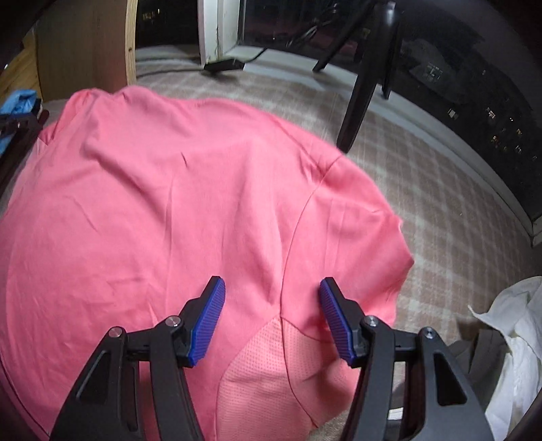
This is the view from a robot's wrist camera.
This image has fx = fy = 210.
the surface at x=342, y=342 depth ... 7.4cm
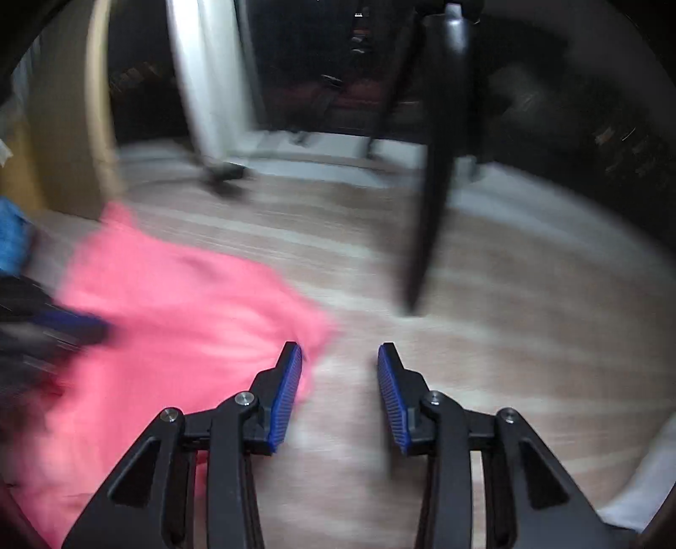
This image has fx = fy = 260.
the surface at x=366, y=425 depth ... 11.1cm
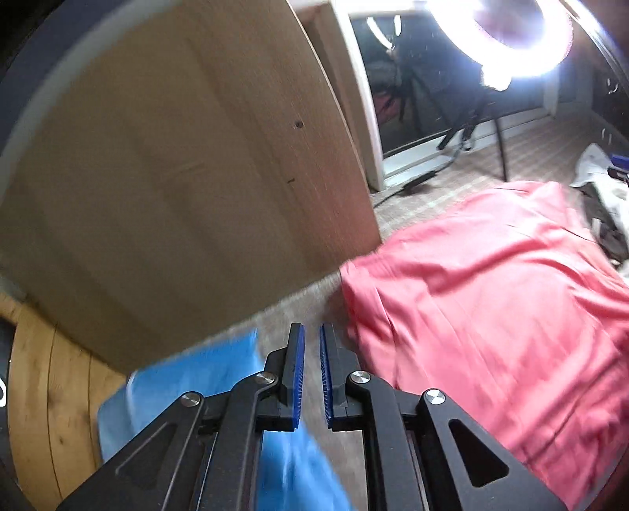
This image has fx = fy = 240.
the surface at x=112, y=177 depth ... 16.7cm
